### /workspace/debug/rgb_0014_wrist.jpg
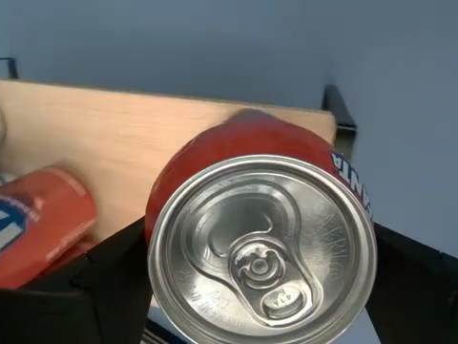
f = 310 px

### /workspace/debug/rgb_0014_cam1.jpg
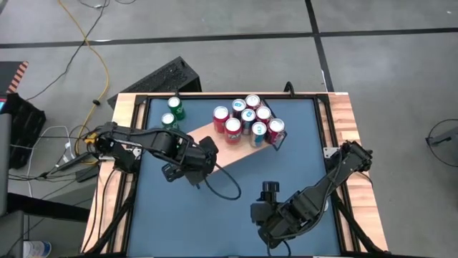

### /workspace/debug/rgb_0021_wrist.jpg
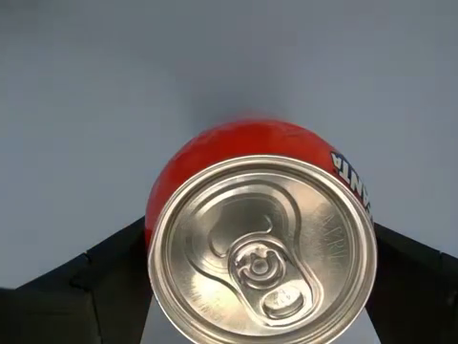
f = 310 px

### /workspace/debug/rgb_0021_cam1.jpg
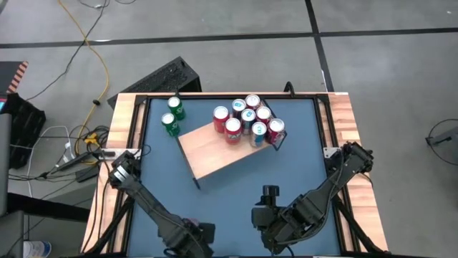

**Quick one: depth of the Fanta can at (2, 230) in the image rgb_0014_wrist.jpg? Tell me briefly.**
Somewhere near 18.7 cm.

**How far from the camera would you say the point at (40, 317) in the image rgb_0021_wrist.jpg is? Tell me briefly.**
Close to 4.5 cm.

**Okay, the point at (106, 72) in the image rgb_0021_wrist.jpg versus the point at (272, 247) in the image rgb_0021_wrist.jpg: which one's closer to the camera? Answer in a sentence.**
The point at (272, 247) in the image rgb_0021_wrist.jpg sits closer.

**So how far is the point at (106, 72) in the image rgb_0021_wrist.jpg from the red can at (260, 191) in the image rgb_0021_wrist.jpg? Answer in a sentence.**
I get 20.3 cm.

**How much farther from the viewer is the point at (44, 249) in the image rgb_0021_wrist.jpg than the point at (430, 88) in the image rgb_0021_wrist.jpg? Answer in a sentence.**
It's 6.6 cm farther away.

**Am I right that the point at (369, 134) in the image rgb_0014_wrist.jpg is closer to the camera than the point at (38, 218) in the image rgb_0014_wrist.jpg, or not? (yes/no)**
No

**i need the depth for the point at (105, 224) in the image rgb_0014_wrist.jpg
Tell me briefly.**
Approximately 27.2 cm.

